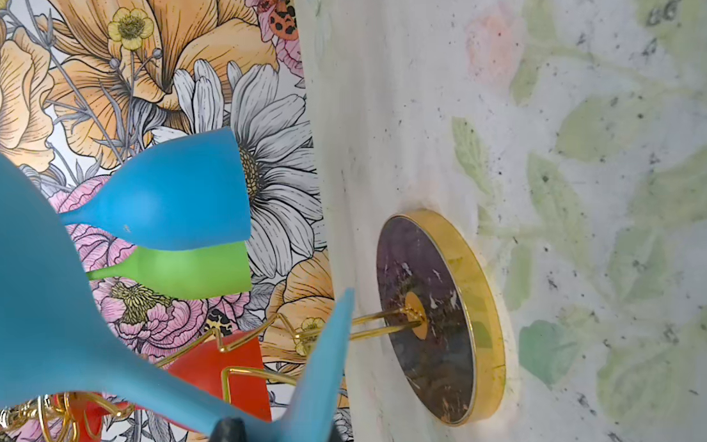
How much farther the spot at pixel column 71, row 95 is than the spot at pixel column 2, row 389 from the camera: 47.6 cm.
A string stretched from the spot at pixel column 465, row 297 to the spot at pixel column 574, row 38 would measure 15.4 cm.
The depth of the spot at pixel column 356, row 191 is 51.2 cm.
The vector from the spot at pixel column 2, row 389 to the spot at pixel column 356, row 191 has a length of 43.3 cm.
